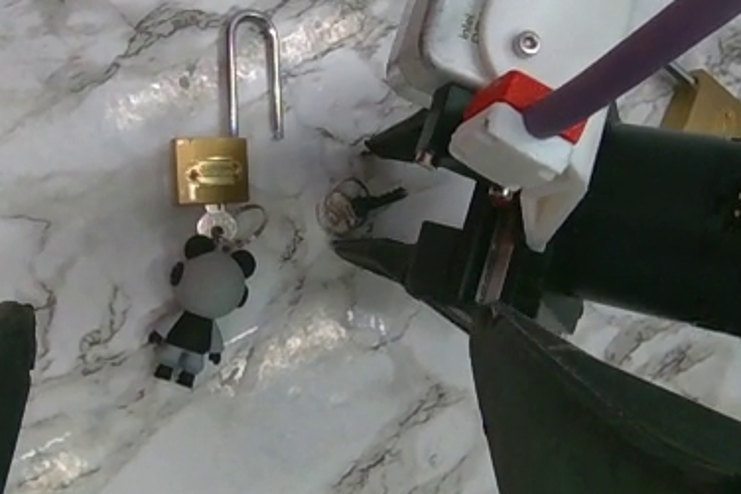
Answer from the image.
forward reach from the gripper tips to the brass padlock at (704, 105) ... 21.7 cm
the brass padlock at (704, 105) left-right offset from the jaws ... 22.3 cm right
